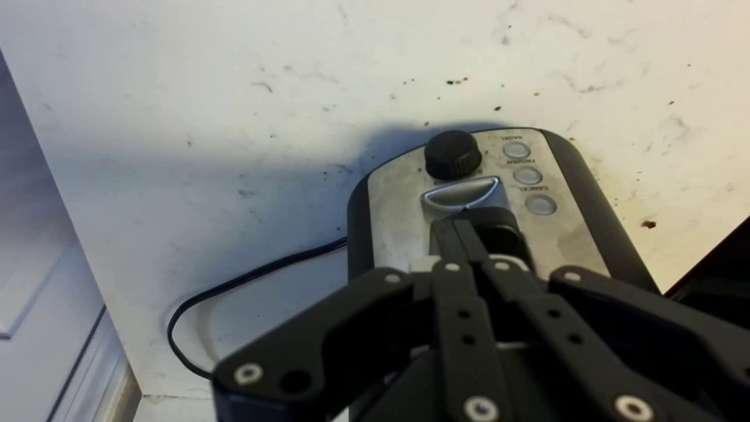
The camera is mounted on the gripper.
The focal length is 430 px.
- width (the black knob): 3 cm
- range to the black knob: 21 cm
